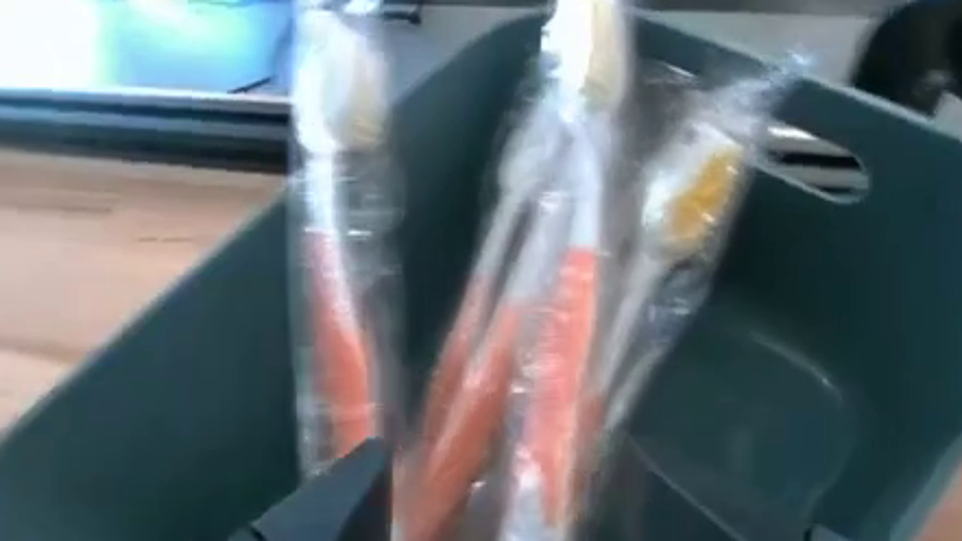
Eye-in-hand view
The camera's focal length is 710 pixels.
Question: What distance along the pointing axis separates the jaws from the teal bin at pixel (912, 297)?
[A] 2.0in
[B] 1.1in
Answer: A

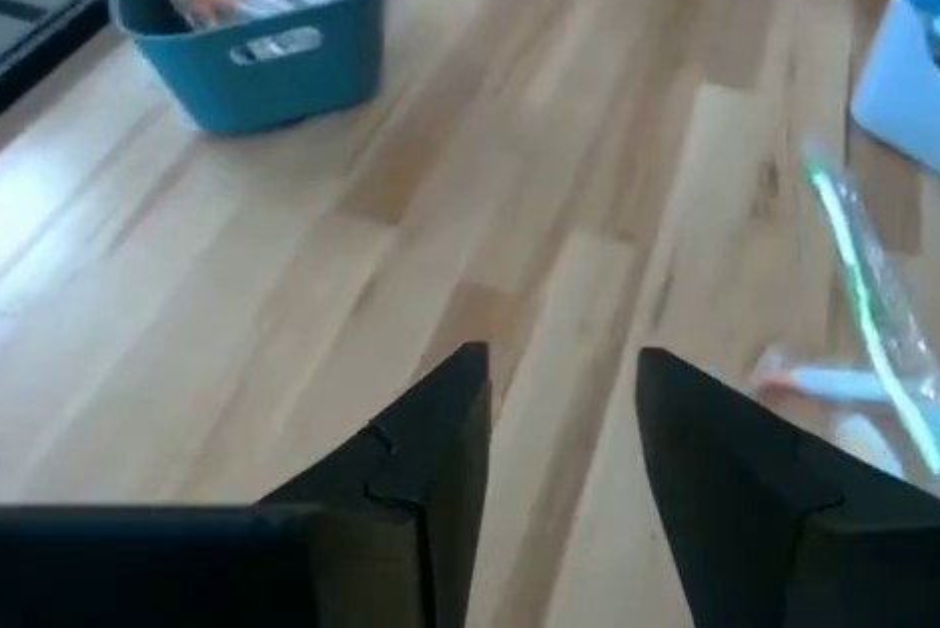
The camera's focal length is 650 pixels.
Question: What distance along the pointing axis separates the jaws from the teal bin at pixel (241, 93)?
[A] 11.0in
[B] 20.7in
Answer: A

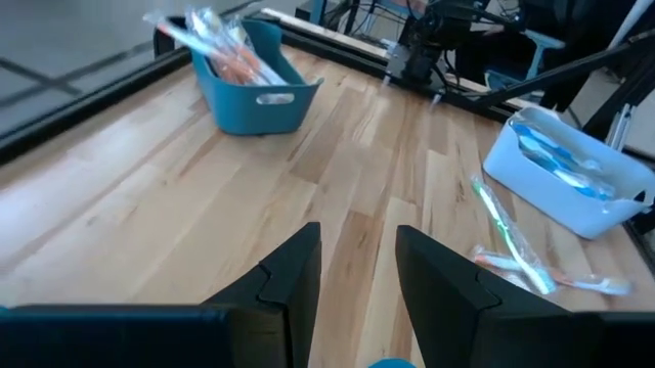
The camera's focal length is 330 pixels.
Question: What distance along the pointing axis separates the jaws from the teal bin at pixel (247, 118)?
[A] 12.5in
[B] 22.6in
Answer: A

